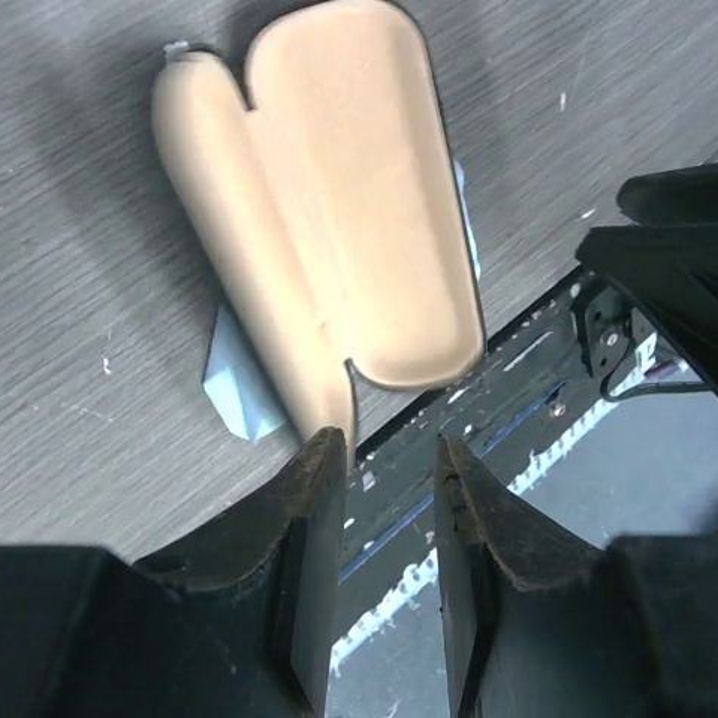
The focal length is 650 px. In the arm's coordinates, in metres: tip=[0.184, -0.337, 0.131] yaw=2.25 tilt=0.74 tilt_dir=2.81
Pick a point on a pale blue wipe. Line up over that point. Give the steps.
Pale blue wipe: pixel (237, 385)
Going straight down, the gripper lands at: (187, 285)
Gap right in the image ≈ 0.014 m
Gap up in the image ≈ -0.048 m
Image right, in the arm's axes = (cos(yaw), sin(yaw)) = (cos(2.25), sin(2.25)) = (-0.628, 0.778)
Image up, in the arm's axes = (-sin(yaw), cos(yaw)) = (-0.778, -0.628)
Move = gap right × image right + gap up × image up = 0.014 × (-0.628, 0.778) + (-0.048) × (-0.778, -0.628) = (0.029, 0.041) m
Target = tip + move = (0.184, -0.337) + (0.029, 0.041) = (0.213, -0.296) m
Distance to move = √(0.029² + 0.041²) = 0.050 m
Lined up already (within 0.02 m)? 0.050 ≥ 0.02, so no
